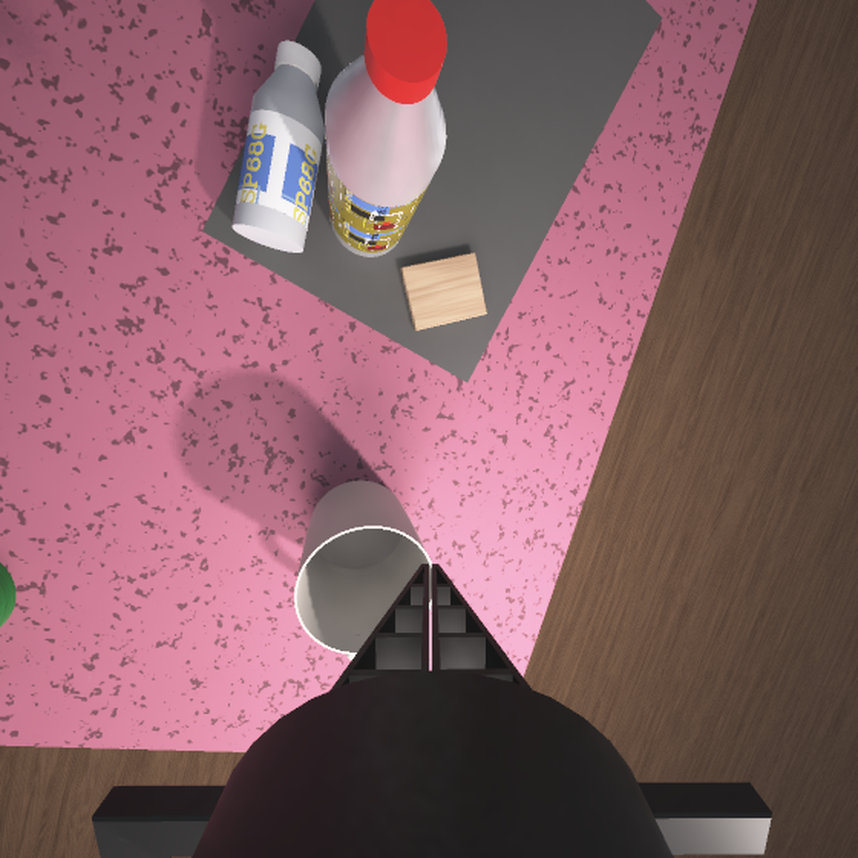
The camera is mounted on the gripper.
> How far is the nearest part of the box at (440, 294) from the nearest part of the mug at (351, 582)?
about 14 centimeters
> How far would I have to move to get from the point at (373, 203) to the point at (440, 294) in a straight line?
about 13 centimeters
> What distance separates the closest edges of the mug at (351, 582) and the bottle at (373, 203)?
about 20 centimeters
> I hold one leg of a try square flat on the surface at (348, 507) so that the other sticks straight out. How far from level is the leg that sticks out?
about 1°
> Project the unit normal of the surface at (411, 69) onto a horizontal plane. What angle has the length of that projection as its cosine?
about 90°
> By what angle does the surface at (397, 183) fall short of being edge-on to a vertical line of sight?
about 25°
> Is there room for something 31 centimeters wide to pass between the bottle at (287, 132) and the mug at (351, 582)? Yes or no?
no
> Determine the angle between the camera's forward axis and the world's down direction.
about 16°
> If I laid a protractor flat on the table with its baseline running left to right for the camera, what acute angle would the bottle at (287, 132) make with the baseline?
about 77°
